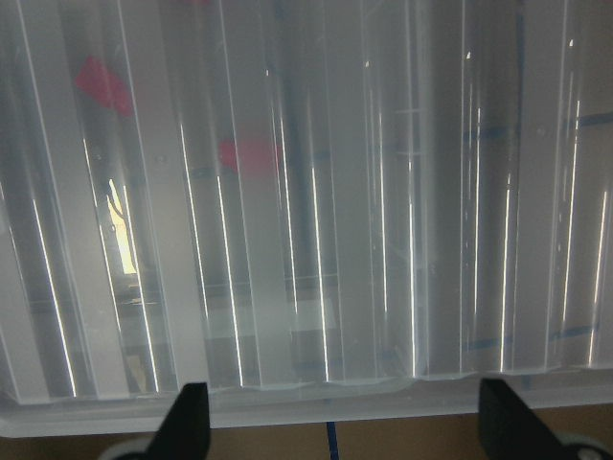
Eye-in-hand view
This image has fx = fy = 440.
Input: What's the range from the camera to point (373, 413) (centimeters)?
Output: Roughly 33.9 cm.
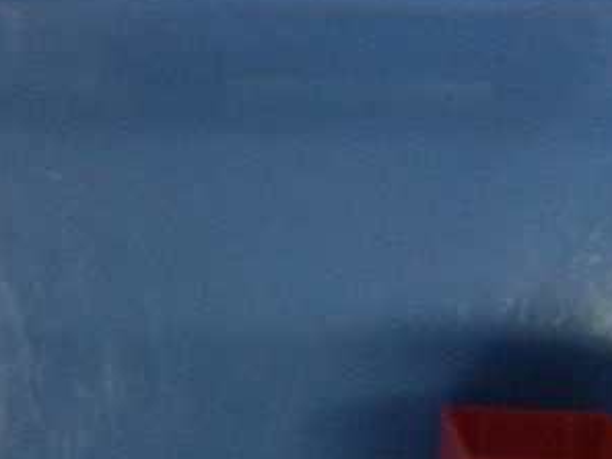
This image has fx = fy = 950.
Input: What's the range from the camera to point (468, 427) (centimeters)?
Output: Roughly 16.5 cm.
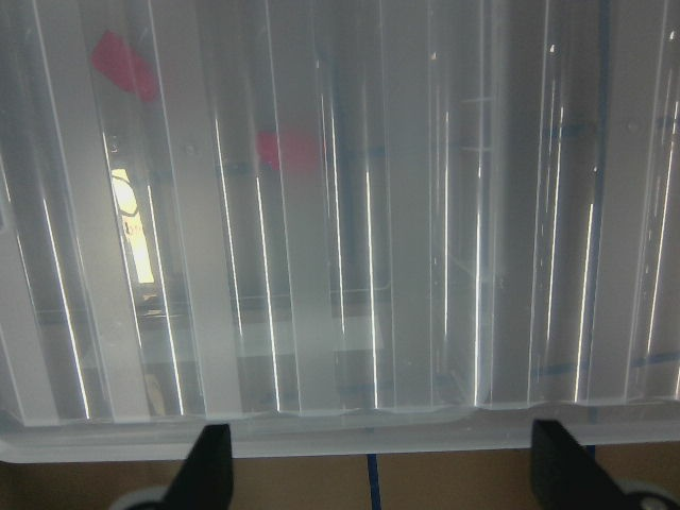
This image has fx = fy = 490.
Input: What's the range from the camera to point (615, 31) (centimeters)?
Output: Roughly 27.6 cm.
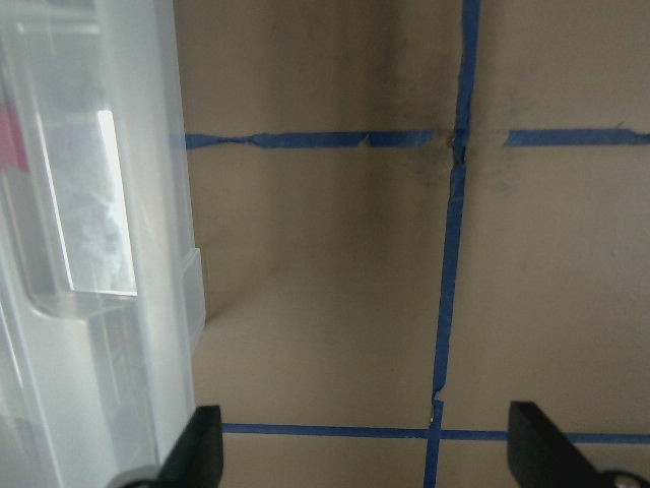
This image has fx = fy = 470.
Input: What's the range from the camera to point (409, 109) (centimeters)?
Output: Roughly 31.2 cm.
